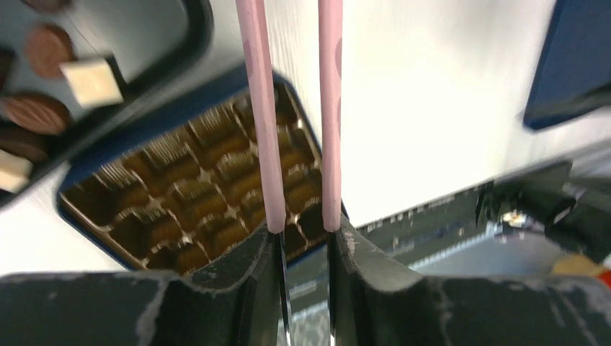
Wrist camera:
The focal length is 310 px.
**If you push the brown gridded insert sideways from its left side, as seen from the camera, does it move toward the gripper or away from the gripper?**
Toward the gripper

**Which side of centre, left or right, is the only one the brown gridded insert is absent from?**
Right

